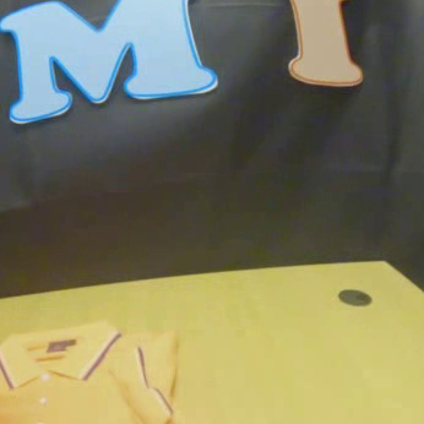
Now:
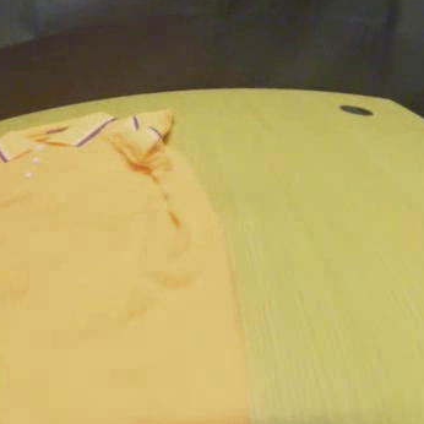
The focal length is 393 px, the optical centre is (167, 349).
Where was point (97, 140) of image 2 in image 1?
[102, 373]
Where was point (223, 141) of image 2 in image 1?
[229, 382]
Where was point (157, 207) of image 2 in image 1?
out of view
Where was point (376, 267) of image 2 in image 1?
out of view
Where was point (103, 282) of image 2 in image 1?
out of view
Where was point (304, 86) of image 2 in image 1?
[303, 260]
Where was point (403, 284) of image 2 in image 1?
out of view
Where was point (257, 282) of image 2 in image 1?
out of view
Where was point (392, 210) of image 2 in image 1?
out of view
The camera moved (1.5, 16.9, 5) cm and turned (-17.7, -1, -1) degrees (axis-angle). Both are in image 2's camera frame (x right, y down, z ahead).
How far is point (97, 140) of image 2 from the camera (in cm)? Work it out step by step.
Same point in image 1: (102, 373)
Lens distortion: too large to triangulate
Estimated depth ≈ 40.4 cm
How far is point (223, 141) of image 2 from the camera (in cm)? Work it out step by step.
Same point in image 1: (229, 382)
Lens distortion: too large to triangulate
Estimated depth ≈ 37.4 cm
